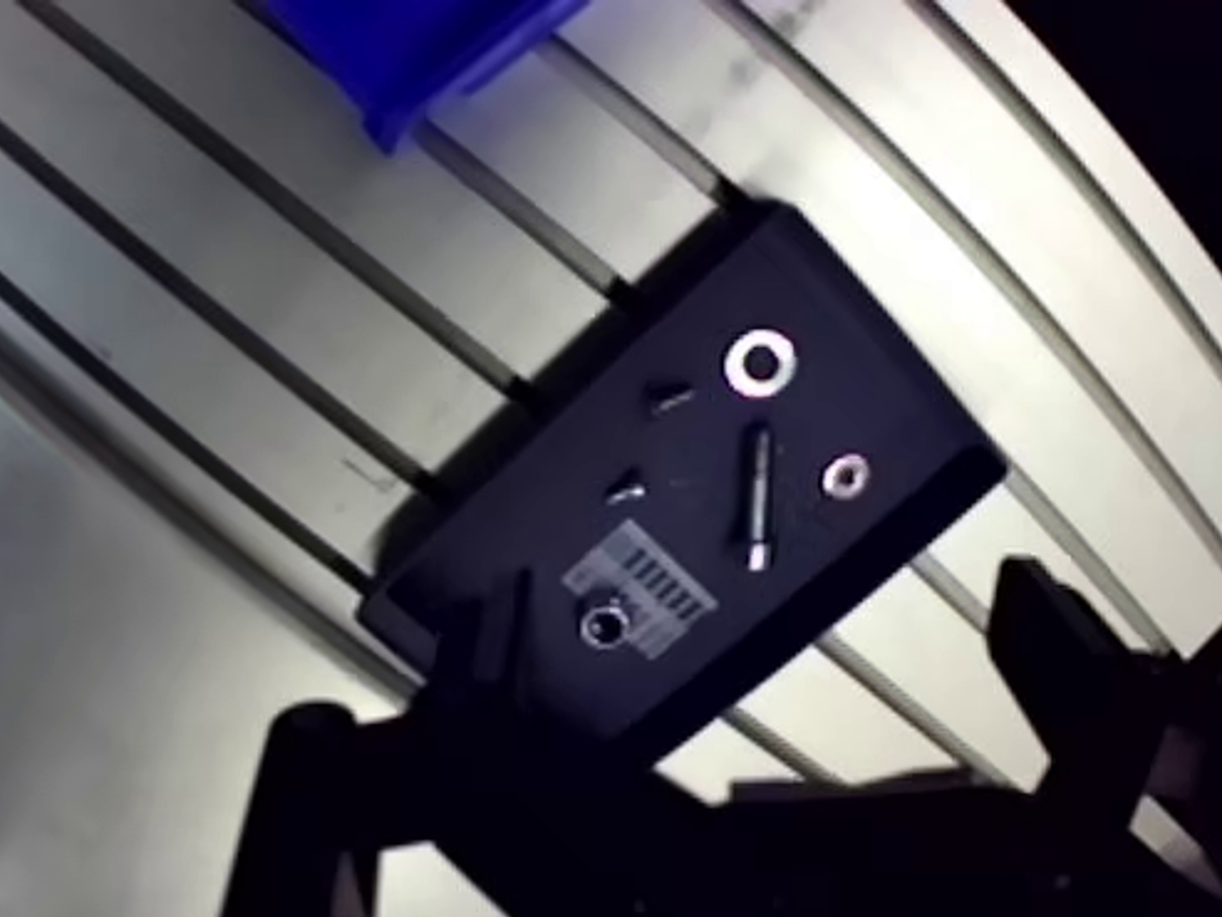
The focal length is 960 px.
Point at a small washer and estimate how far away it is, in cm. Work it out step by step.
Pixel: (759, 387)
Endpoints: (725, 364), (796, 364)
Apparent span = 796 − 725 = 71 px
Actual span ≈ 2.5 cm
Depth = focal length × actual span ÷ apparent span = 960 × 2.5 ÷ 71 = 33.8 cm
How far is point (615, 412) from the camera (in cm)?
33.3
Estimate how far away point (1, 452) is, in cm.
33.5
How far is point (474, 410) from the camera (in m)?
0.34
